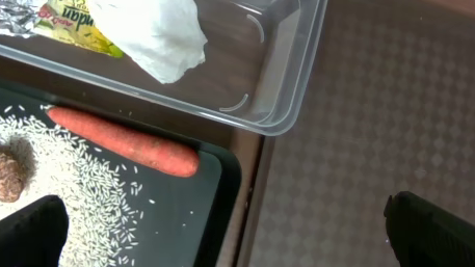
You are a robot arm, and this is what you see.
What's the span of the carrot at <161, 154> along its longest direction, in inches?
5.2 in.
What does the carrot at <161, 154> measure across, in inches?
0.9 in.
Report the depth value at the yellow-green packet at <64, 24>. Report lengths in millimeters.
290 mm.
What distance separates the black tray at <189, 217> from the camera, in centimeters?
30.7 cm.
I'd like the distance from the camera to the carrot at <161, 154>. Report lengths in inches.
11.2 in.
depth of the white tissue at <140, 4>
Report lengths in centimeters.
29.1 cm.
